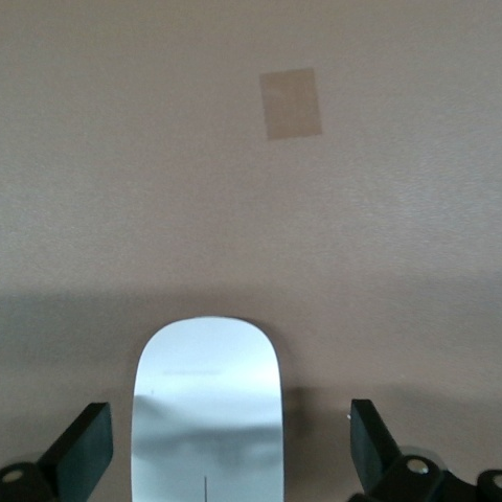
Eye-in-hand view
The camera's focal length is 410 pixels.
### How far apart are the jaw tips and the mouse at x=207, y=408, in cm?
about 1.5 cm

